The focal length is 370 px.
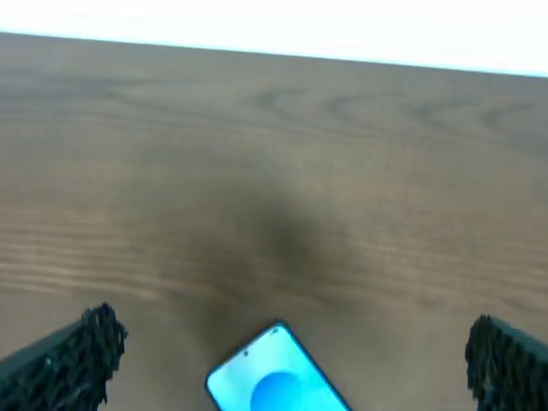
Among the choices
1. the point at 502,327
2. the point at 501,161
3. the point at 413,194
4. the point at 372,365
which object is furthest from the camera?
the point at 501,161

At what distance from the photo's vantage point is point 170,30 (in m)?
0.493

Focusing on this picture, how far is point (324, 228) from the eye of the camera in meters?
0.358

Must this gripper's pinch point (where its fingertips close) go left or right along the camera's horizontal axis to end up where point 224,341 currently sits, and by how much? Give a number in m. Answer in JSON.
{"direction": "left", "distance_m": 0.044}

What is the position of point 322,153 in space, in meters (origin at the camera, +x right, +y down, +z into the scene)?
(0.054, -0.058, 0.411)

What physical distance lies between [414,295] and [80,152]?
36.2cm

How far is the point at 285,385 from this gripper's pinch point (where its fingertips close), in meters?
0.204

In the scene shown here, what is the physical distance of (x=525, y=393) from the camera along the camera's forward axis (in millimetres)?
74

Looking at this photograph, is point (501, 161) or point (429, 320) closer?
point (429, 320)

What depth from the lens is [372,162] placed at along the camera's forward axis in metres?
0.407

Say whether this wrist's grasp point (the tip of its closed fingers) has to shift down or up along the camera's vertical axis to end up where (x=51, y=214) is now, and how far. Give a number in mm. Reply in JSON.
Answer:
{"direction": "up", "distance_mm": 26}

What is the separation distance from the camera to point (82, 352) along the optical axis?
8.6 centimetres

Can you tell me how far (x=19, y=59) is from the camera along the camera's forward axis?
47.2 centimetres

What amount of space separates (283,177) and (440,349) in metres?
0.216

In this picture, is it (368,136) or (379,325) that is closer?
(379,325)

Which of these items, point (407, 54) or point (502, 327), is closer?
point (502, 327)

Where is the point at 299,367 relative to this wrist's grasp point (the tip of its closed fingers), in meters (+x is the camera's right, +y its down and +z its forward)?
(0.015, 0.089, 0.185)

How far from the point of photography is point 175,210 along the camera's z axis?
0.363 metres

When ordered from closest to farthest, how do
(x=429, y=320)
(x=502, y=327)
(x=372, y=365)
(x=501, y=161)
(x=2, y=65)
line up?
1. (x=502, y=327)
2. (x=372, y=365)
3. (x=429, y=320)
4. (x=501, y=161)
5. (x=2, y=65)

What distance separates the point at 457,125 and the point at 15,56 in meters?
0.556

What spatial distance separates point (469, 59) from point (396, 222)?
0.987 feet

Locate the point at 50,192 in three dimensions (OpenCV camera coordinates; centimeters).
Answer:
(-21.5, -1.3, 36.8)

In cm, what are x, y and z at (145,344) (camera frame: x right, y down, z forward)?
(-10.0, 10.9, 29.5)

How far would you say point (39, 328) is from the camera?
0.299 m

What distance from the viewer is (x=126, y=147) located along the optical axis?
15.83 inches

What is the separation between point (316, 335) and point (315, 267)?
0.060 meters

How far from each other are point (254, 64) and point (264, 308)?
0.324 meters
